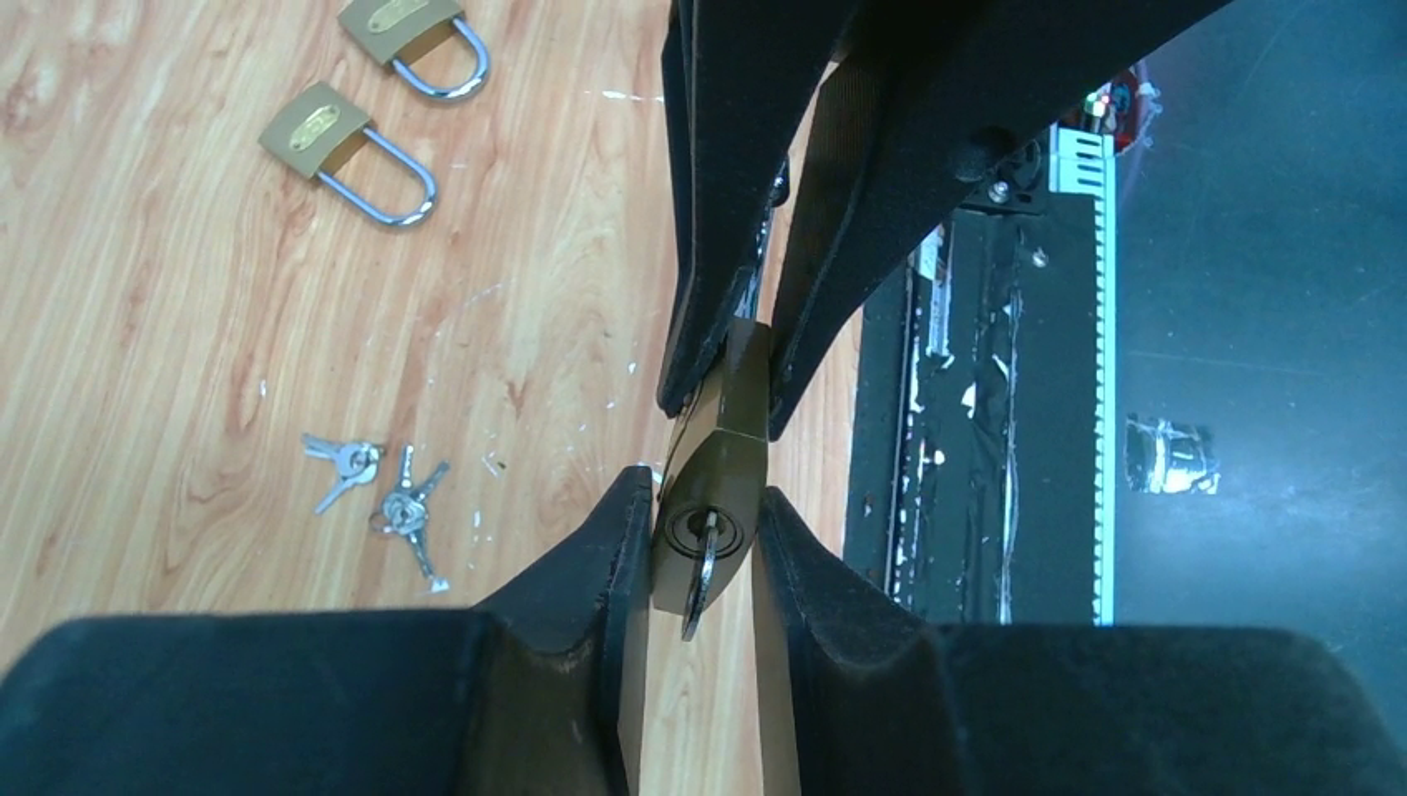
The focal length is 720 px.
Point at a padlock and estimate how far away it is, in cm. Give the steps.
Position in the image: (309, 136)
Edges: (284, 108), (428, 211)
Apparent size = sqrt((428 - 284)^2 + (211 - 108)^2) = 177 px
Real size: about 11.4 cm
Depth = focal length * real size / apparent size = 720 * 11.4 / 177 = 46.4 cm
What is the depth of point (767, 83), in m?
0.09
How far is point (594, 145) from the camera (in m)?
0.47
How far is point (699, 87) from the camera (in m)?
0.09
